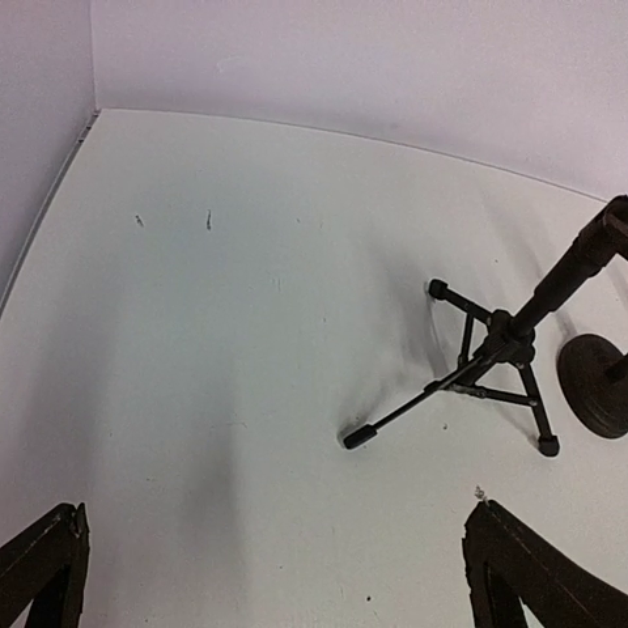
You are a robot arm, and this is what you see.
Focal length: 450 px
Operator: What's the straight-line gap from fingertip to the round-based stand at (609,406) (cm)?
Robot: 38.1 cm
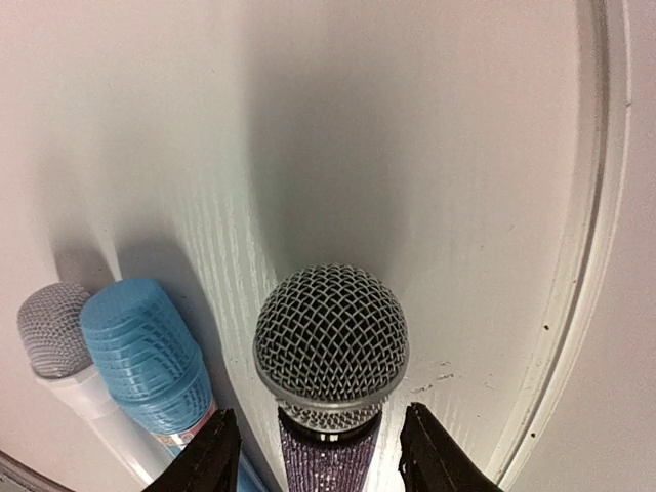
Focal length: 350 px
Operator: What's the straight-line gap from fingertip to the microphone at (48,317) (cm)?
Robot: 12.0 cm
